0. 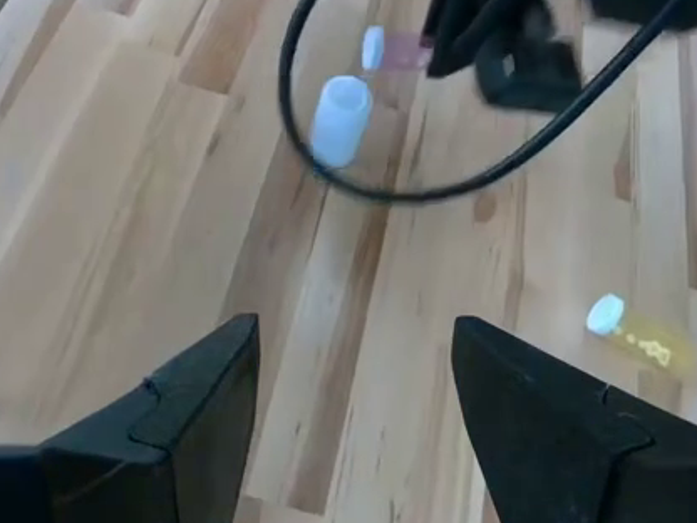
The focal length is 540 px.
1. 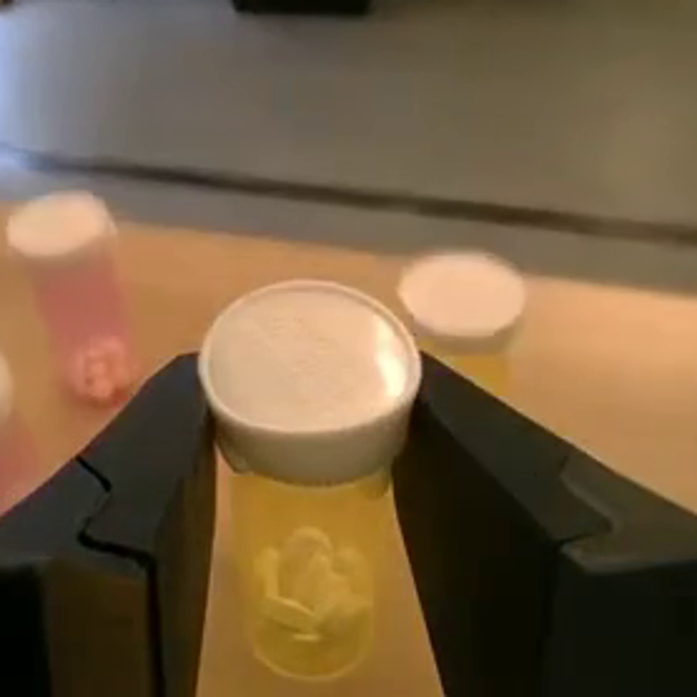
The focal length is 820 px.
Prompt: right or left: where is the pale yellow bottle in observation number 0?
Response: Right

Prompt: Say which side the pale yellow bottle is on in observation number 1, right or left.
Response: Right

